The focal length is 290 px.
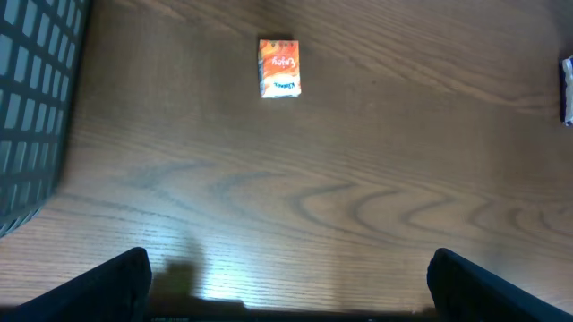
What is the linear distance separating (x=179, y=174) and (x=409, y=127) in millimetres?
366

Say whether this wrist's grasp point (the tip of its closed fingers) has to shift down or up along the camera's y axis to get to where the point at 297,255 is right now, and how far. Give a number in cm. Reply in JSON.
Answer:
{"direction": "down", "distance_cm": 10.7}

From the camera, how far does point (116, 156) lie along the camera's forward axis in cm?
37.1

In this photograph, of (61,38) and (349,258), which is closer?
(61,38)

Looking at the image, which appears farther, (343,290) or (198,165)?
(343,290)

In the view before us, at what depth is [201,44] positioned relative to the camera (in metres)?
0.395

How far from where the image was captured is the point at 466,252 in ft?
1.685

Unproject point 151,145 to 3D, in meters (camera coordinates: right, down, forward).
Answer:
(-0.180, -0.021, 0.382)

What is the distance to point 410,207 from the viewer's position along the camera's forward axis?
483 mm

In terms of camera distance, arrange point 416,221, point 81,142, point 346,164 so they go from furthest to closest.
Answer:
point 416,221 → point 346,164 → point 81,142

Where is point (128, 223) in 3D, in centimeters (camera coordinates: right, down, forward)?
(-20.8, 8.0, 37.6)

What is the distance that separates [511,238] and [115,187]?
0.672 metres

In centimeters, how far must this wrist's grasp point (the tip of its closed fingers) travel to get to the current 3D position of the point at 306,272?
36.9

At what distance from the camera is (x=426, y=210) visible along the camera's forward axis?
1.609ft

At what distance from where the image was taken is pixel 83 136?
362mm

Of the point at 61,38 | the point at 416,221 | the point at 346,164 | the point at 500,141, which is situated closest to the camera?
the point at 61,38

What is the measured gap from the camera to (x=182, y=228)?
393 mm

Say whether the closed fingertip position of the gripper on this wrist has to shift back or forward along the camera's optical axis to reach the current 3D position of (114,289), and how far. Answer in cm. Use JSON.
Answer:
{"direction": "back", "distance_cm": 1.8}

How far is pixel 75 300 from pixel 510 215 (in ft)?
2.190

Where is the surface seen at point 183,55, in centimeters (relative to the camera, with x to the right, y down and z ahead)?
(-14.1, -14.2, 39.0)

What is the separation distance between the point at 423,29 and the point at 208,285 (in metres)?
0.526

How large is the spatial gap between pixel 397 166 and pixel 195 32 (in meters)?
0.366

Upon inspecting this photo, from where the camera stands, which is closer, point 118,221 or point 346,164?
point 118,221

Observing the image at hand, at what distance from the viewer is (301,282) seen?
0.436 m

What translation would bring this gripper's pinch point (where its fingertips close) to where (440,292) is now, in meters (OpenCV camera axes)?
(0.047, 0.006, -0.007)

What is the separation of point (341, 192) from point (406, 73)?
0.737 ft

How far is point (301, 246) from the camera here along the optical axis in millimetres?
436
